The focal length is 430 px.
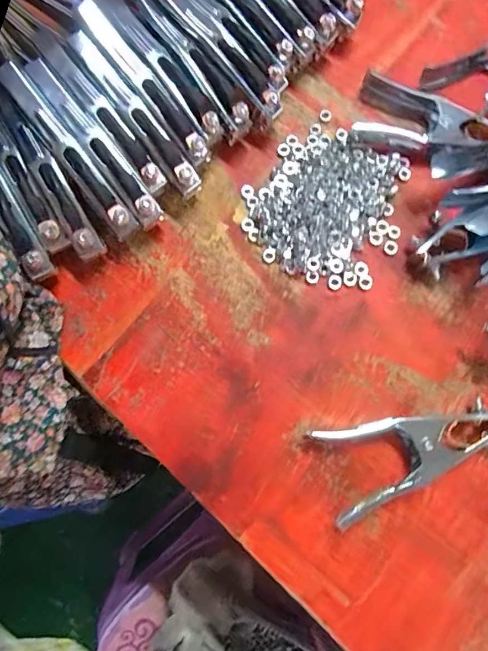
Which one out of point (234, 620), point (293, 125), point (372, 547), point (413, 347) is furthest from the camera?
point (234, 620)

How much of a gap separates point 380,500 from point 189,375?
19.5cm

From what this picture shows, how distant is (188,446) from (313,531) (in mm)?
130

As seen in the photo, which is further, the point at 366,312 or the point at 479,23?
the point at 479,23

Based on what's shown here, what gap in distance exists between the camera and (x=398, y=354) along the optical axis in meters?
0.409

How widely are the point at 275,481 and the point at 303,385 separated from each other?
0.089m

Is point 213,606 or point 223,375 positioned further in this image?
point 213,606

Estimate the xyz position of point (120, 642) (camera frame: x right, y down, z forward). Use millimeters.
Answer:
(-177, 454, 620)

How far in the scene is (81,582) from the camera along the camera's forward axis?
101.1 cm

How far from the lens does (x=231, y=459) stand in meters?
0.388

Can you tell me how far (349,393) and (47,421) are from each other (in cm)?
26.9

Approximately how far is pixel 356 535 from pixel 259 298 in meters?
0.227

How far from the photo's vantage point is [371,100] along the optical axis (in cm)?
47.1

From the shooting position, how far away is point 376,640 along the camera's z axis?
35.2 cm

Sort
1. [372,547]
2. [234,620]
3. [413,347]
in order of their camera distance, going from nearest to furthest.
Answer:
[372,547]
[413,347]
[234,620]

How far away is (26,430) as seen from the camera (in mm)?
366

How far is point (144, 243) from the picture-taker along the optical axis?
1.403 ft

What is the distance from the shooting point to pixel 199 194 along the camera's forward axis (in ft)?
1.440

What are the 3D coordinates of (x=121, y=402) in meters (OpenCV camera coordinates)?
(-0.111, 0.070, 0.395)

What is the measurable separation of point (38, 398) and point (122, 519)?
929 mm

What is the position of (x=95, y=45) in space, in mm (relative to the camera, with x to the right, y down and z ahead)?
(-131, -247, 384)

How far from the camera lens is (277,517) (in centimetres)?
37.7
